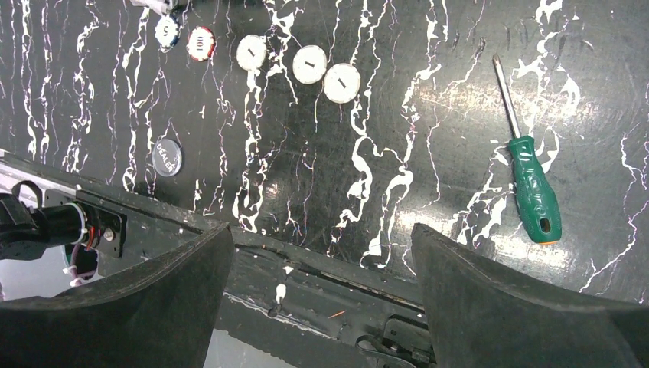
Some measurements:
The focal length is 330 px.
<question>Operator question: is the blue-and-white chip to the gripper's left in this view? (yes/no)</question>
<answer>Yes</answer>
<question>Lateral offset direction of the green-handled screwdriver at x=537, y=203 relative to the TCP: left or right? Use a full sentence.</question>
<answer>From the hand's current position, the green-handled screwdriver is to the right.</answer>
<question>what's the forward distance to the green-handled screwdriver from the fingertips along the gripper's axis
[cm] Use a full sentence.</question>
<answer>The remaining forward travel before the fingers are even with the green-handled screwdriver is 7.3 centimetres.</answer>
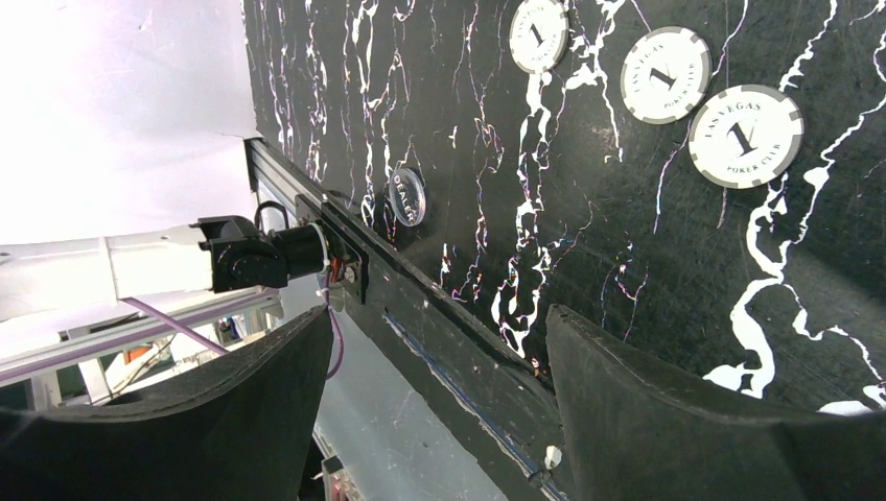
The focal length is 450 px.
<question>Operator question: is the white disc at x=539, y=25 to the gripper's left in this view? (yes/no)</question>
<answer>No</answer>
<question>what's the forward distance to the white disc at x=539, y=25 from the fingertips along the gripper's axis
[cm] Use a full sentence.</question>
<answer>The remaining forward travel before the fingers are even with the white disc at x=539, y=25 is 16.7 centimetres.</answer>
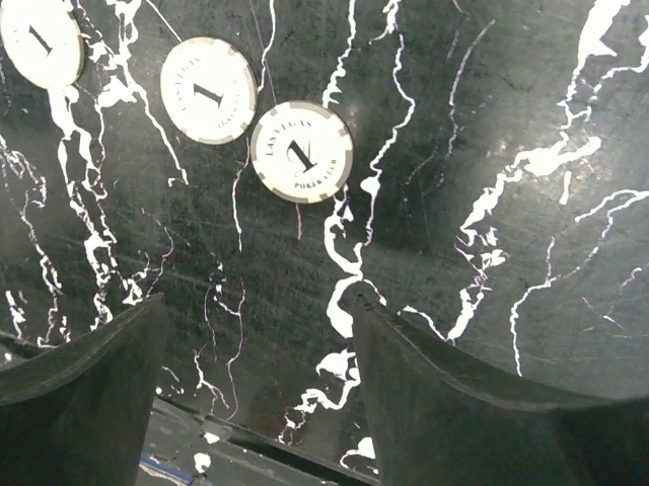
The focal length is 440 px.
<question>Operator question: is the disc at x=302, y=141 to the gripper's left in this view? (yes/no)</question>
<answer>No</answer>
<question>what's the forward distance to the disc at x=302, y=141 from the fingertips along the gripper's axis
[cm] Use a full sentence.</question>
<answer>The remaining forward travel before the fingers are even with the disc at x=302, y=141 is 5.4 centimetres.</answer>
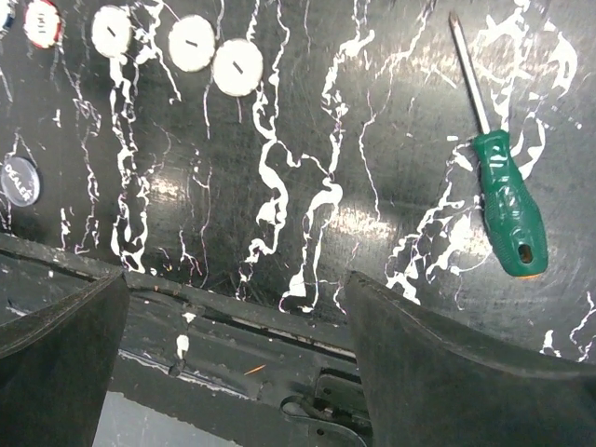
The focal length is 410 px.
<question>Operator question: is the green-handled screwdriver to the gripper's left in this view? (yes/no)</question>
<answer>No</answer>
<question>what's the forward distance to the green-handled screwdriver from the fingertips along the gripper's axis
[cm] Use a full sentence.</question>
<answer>The remaining forward travel before the fingers are even with the green-handled screwdriver is 6.8 centimetres.</answer>
